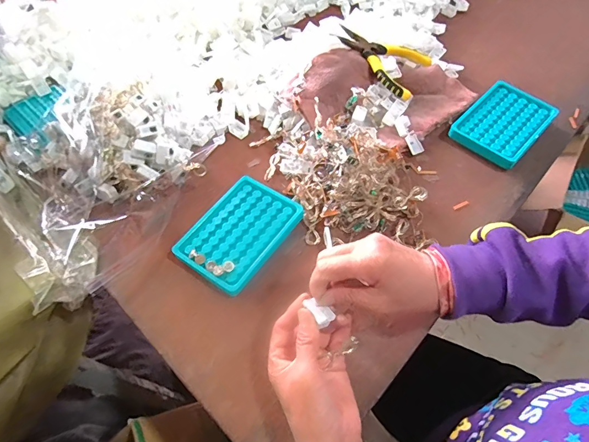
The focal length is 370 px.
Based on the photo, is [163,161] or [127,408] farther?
[127,408]

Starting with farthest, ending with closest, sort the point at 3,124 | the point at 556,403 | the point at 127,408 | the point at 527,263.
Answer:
the point at 127,408, the point at 3,124, the point at 527,263, the point at 556,403

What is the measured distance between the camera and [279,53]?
0.615 m

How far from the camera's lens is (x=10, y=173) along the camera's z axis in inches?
20.87

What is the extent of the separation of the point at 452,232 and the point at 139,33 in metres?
0.606

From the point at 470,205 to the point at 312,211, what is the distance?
20.1 centimetres

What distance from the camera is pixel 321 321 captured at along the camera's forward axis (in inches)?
12.47

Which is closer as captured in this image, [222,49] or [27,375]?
[27,375]

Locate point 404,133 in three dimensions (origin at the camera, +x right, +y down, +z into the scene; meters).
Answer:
(0.152, -0.121, 0.499)

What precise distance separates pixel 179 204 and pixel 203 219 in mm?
56

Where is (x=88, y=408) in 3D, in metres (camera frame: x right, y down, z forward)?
(-0.415, 0.380, 0.778)

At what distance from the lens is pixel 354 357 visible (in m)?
0.362

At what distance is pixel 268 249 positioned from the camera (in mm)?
423

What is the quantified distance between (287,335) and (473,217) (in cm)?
27.5

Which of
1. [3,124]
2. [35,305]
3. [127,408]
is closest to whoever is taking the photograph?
[35,305]

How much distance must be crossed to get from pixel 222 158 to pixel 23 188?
261mm

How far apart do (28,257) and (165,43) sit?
408mm

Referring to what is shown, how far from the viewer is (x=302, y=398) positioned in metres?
0.288

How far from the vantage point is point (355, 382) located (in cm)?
35.2

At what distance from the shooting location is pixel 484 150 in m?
0.480

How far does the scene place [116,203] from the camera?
19.64 inches

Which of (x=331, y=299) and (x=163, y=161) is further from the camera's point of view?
(x=163, y=161)

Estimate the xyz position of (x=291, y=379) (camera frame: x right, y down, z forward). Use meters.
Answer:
(-0.002, 0.129, 0.299)
